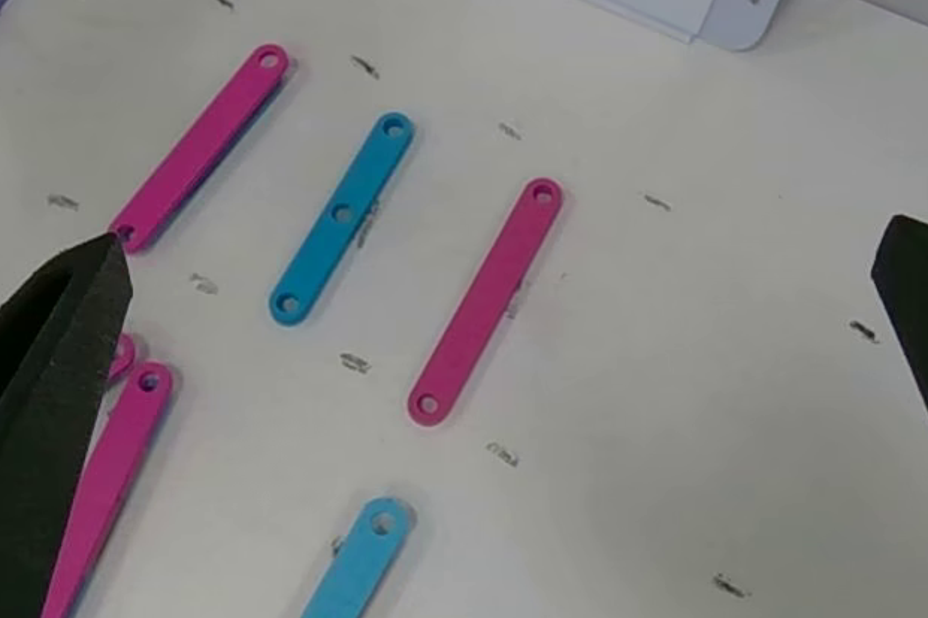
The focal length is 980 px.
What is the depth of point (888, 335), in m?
0.42
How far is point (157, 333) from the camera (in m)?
0.45
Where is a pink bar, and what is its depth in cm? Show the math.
Pixel: (535, 211)
Edge pixels: (418, 423), (552, 181)
Size in pixels = sqrt((552 - 418)^2 + (423 - 181)^2) = 277 px
True size ≈ 13.0 cm
Distance = focal length * true size / size in pixels = 980 * 13.0 / 277 = 46.0 cm
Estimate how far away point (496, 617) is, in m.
0.39
